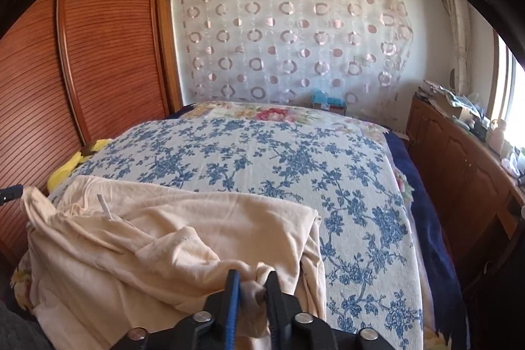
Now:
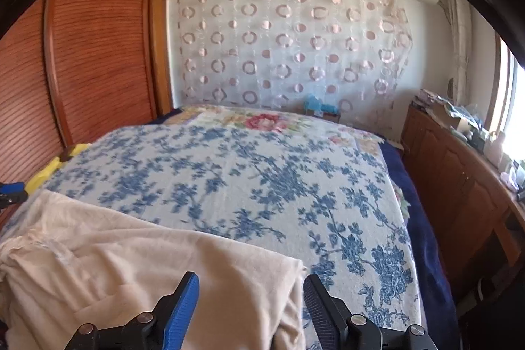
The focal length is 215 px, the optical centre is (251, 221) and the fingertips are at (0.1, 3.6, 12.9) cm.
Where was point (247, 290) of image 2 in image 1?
[279, 225]
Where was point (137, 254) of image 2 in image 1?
[187, 211]
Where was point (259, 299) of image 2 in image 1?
[289, 230]
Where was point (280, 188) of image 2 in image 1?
[295, 165]
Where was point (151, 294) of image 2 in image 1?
[202, 238]
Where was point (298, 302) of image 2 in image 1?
[317, 241]
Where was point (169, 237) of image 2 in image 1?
[213, 197]
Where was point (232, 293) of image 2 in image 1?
[267, 230]
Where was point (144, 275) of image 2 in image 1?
[195, 225]
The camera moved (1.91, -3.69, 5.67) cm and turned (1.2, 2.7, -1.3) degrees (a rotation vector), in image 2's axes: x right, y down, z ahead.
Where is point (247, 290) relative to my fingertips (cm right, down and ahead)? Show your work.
In image 1: (279, 225)
Lens distortion: small
With the camera's turn undone = (279, 225) rotated by (-1.2, -2.7, 1.3) degrees = (269, 230)
Shift in y = 230 − 290 = -60 px
Pixels from centre = 230 − 221 = 9 px
Depth = (focal length × move down − pixels from centre × move ahead) / shift = (215 × (-3.69) − 9 × 5.67) / (-60) = (-793.35 − 51.03) / (-60) = -844.38 / (-60) = 14.1 cm
Right of the camera ≈ -0.3 cm
Down from the camera ≈ 4.7 cm
Offset = (right, down, depth) − fingertips = (-0.3, 4.7, 14.1) − (0.1, 3.6, 12.9) = (-0.4, 1.1, 1.2) cm
Between the fingers? maybe
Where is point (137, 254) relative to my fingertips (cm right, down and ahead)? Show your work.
In image 1: (187, 211)
Lens distortion: too large to triangulate
Depth ≈ 16.8 cm
Right of the camera ≈ -9.9 cm
Down from the camera ≈ 2.9 cm
Offset = (right, down, depth) − fingertips = (-9.9, 2.9, 16.8) − (0.1, 3.6, 12.9) = (-10.0, -0.7, 3.9) cm
Between the fingers? no
